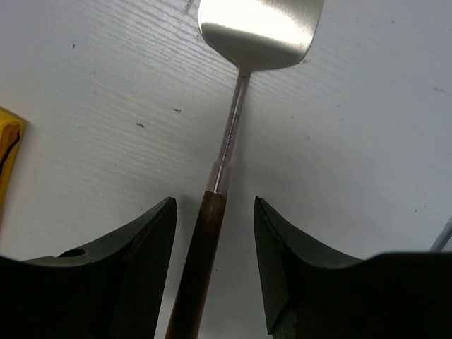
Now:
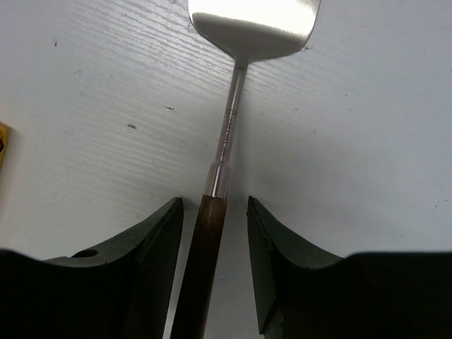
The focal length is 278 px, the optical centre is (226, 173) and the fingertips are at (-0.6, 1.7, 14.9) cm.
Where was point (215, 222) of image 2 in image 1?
[215, 217]
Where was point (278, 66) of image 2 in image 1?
[278, 76]
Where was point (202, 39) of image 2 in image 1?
[209, 48]
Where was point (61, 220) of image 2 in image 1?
[70, 210]
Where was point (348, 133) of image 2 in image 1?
[339, 141]
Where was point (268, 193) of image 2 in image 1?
[265, 194]
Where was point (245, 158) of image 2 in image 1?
[245, 159]
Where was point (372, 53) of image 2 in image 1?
[363, 69]
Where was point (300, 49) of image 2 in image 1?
[298, 62]
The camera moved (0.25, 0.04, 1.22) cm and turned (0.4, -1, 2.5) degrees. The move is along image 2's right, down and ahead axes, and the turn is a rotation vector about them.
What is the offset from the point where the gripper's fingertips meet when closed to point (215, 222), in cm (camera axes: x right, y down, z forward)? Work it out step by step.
In image 1: (215, 217)
Lens distortion: small
Corrected for the turn = (215, 217) rotated by (-0.4, 1, -2.5) degrees = (222, 219)
Parallax in x = 222 - 215 = 7 px, too small to triangulate
Depth by eye ~ 12.8 cm
Right of the camera = (x - centre x) * depth / focal length = (215 - 226) * 12.8 / 278 = -0.5 cm
Down from the camera = (y - centre y) * depth / focal length = (222 - 173) * 12.8 / 278 = 2.3 cm
Offset = (right, down, depth) - fingertips = (-0.5, 2.3, 12.8) - (-0.6, 1.7, 14.9) = (0.1, 0.6, -2.1) cm
Between the fingers? maybe
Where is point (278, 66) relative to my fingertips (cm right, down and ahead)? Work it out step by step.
In image 1: (278, 76)
Lens distortion: small
Corrected for the turn = (278, 76) rotated by (-0.4, 1, -2.5) degrees = (279, 76)
Parallax in y = 76 - 66 = 10 px
Pixels from centre = 76 - 173 = -97 px
Depth = (focal length * move down - pixels from centre * move ahead) / parallax = (278 * 0.04 - (-97) * 1.22) / 10 = (11.12 - (-118.34)) / 10 = 129.46 / 10 = 12.9 cm
Right of the camera = (x - centre x) * depth / focal length = (278 - 226) * 12.9 / 278 = 2.4 cm
Down from the camera = (y - centre y) * depth / focal length = (66 - 173) * 12.9 / 278 = -5.0 cm
Offset = (right, down, depth) - fingertips = (2.4, -5.0, 12.9) - (-0.6, 1.7, 14.9) = (3.0, -6.7, -2.0) cm
Between the fingers? no
